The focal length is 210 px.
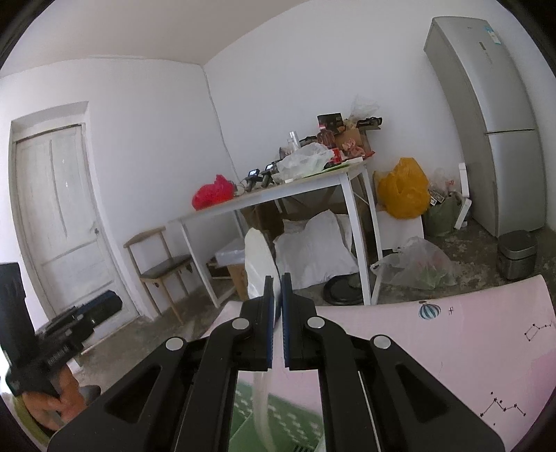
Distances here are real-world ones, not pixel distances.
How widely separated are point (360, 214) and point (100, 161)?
212.3 cm

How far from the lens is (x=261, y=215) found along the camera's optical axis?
1903 millimetres

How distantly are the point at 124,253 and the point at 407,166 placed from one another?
7.521 ft

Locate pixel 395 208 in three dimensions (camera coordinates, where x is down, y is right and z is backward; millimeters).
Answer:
(-141, 820, -1301)

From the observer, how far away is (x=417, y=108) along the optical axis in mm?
1310

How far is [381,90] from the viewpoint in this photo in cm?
141.8

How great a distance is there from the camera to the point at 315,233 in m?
1.38

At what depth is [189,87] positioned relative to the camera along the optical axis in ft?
6.82

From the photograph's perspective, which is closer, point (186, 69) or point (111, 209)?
point (111, 209)

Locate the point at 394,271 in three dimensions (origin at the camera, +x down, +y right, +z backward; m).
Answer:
(0.227, 0.631, -1.007)

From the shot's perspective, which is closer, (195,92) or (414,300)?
(414,300)

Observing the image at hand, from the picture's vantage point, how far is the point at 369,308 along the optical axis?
0.35 metres

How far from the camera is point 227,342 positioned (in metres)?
0.07

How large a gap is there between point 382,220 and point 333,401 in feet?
5.11

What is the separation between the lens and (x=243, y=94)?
210.8 centimetres

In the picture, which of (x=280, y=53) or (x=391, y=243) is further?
(x=280, y=53)

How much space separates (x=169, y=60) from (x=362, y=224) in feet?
9.46
